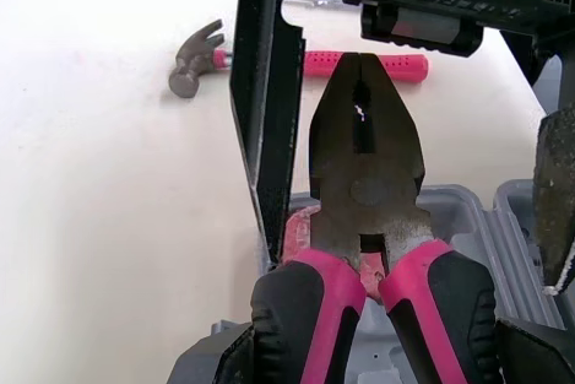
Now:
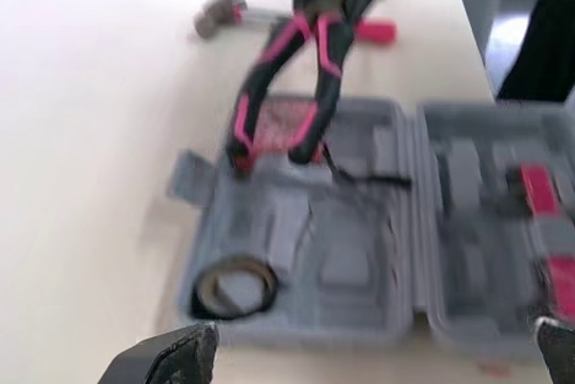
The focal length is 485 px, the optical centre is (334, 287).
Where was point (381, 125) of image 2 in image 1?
[458, 226]
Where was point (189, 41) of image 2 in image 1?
[163, 102]
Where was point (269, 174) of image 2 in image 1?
hidden
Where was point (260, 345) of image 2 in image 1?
out of view
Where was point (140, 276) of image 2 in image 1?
out of view
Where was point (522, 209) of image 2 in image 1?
out of view
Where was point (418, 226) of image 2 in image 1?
out of view
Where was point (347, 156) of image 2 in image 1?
hidden
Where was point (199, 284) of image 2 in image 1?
out of view
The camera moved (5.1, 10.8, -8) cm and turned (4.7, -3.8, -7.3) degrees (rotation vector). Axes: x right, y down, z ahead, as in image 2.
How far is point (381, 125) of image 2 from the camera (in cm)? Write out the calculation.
Match in image 1: (458, 226)
Lens distortion: small
Without the rotation = (458, 226) rotated by (-4.7, 3.8, 7.3) degrees = (496, 284)
Disparity in y = 284 - 125 = 159 px
Pixels from centre = 284 - 287 = -3 px
Depth = (focal length · move down - pixels from centre · move ahead) / disparity = (485 · 10.8 - (-3) · (-8)) / 159 = (5238 - 24) / 159 = 5214 / 159 = 32.8 cm
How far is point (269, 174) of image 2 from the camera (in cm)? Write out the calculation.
Match in image 1: hidden, so can't triangulate
Depth by eye ≈ 30.1 cm
